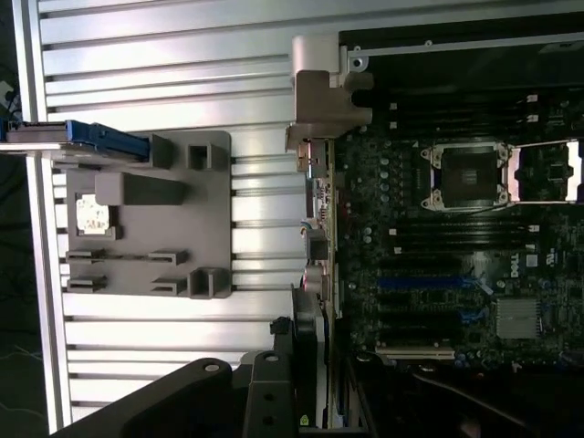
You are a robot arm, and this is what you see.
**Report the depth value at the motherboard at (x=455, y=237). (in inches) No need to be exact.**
16

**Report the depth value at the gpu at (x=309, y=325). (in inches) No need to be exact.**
5

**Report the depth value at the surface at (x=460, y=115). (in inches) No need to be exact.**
15

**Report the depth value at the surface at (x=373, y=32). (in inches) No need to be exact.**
10

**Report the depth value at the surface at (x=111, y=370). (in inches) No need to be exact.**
19

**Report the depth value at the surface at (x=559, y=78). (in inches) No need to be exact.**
14

